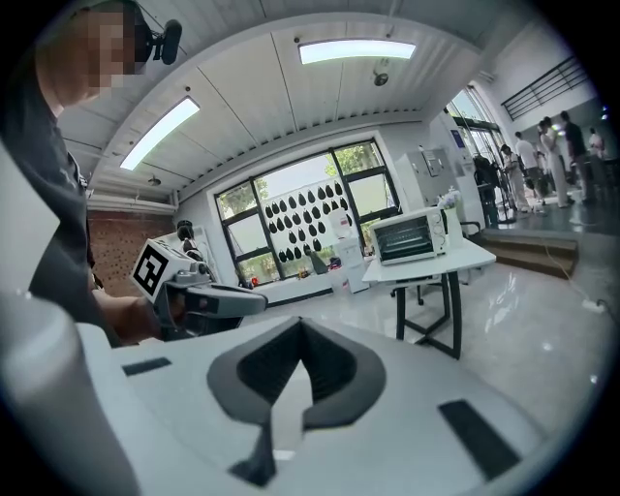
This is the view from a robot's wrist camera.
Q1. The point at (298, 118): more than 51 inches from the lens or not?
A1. yep

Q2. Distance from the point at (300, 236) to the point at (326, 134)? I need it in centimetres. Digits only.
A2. 200.4

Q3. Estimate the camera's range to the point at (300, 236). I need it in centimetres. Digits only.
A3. 285.9

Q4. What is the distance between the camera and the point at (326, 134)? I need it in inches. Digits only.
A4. 88.9

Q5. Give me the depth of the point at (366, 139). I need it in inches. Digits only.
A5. 99.5

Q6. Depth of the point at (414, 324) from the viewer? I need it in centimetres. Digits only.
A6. 105.5

